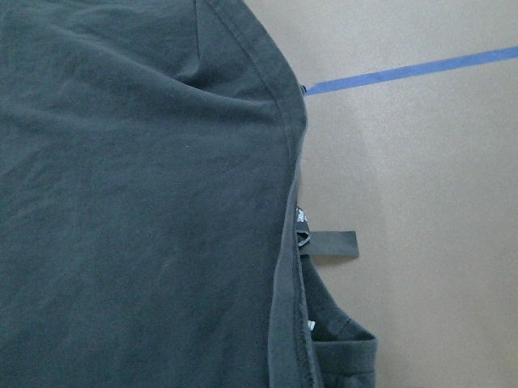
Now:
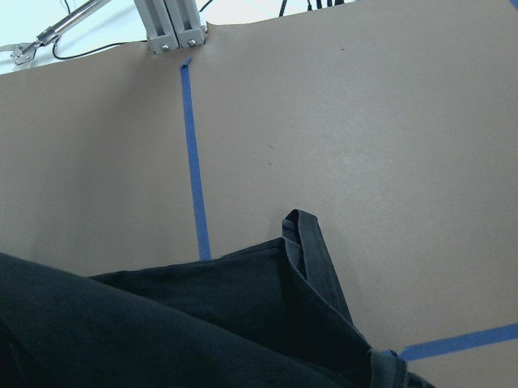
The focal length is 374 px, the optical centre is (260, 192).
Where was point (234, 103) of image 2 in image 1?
out of view
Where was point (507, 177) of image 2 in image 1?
out of view
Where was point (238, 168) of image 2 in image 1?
out of view
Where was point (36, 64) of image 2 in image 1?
out of view
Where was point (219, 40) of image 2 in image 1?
out of view
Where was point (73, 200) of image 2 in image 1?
out of view
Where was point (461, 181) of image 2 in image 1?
out of view
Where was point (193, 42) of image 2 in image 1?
out of view
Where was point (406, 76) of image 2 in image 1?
out of view
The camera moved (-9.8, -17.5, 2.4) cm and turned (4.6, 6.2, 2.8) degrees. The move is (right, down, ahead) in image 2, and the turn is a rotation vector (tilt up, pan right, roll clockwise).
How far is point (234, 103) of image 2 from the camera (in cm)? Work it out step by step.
Match in image 1: out of view, so can't triangulate
Depth by eye ≈ 40.7 cm
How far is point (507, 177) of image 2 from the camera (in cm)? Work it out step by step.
Match in image 1: out of view, so can't triangulate
Depth by eye ≈ 33.2 cm
